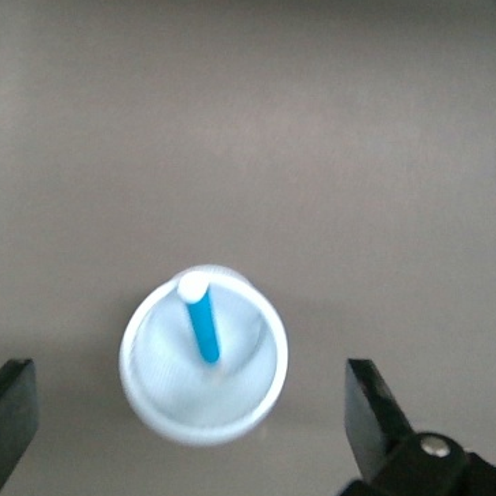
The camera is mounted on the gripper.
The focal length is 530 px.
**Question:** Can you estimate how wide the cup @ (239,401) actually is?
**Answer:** 3.6 inches

